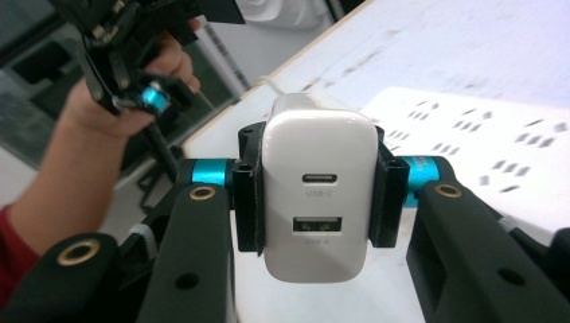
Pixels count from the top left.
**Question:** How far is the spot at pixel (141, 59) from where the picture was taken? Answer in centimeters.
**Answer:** About 24.4cm.

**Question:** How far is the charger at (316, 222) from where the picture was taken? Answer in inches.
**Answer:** About 3.6in.

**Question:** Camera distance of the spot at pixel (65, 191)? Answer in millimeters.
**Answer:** About 318mm.

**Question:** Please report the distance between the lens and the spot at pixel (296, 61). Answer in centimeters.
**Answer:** About 58.6cm.

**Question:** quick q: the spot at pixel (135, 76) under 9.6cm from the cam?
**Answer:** Nope.

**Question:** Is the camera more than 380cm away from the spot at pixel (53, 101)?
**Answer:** Nope.

